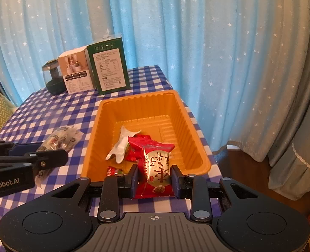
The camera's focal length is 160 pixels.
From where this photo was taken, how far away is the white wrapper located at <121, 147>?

13.4in

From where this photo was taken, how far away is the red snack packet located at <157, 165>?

5.0in

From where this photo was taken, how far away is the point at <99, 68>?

20.6in

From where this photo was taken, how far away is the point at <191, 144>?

11.5in

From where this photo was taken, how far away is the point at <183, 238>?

1.7in

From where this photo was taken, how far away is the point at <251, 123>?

40.9in

